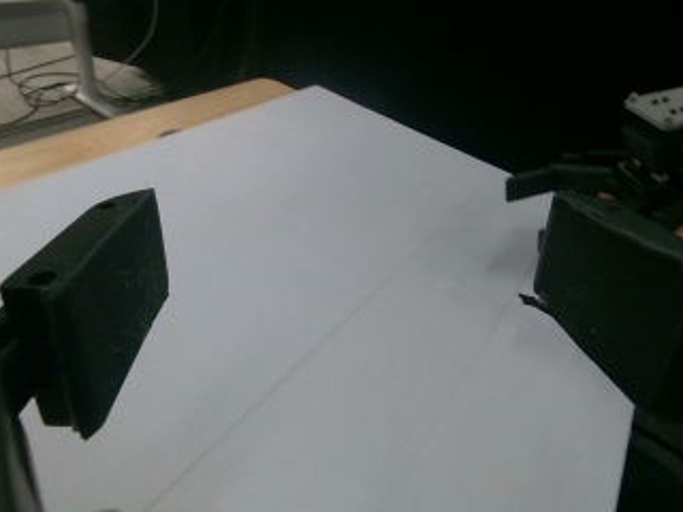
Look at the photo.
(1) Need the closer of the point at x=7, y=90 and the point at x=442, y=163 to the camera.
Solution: the point at x=442, y=163
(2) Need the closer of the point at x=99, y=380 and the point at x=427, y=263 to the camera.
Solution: the point at x=99, y=380
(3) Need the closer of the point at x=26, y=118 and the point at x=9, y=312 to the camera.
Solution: the point at x=9, y=312
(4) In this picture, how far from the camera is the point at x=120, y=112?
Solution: 1836 millimeters
